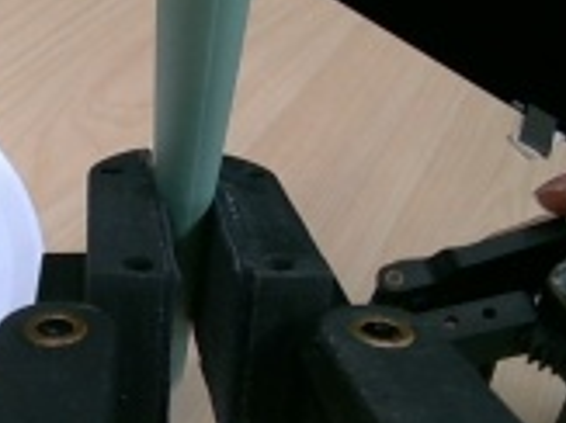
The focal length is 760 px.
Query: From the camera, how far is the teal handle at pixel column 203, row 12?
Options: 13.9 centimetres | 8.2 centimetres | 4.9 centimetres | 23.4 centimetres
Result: 8.2 centimetres
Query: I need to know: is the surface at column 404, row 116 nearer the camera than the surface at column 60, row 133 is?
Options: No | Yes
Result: No
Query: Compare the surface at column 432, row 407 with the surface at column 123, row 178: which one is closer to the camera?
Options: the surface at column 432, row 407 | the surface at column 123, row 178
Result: the surface at column 432, row 407
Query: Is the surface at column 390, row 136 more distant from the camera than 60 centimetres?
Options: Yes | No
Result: No
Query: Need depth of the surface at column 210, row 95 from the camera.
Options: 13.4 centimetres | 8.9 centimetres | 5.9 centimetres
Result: 8.9 centimetres
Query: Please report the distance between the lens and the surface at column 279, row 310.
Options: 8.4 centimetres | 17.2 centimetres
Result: 8.4 centimetres
